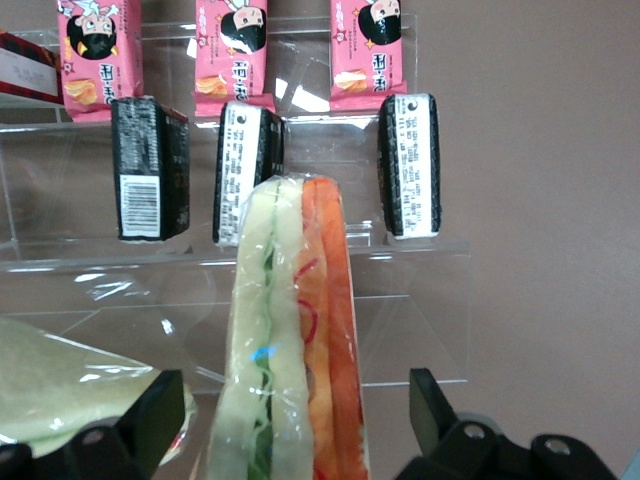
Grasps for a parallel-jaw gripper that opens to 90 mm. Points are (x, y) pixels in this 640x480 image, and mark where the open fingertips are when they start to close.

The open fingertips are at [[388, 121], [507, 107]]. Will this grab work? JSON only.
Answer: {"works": false, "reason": "finger_hits_object"}

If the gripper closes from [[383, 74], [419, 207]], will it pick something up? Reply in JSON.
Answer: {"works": false, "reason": "finger_hits_object"}

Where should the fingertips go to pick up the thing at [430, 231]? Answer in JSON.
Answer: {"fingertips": [[358, 178], [445, 173]]}

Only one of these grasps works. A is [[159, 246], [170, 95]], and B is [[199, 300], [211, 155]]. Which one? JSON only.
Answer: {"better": "A", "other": "slips"}

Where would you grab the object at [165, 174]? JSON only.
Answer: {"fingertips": [[103, 167], [220, 182]]}

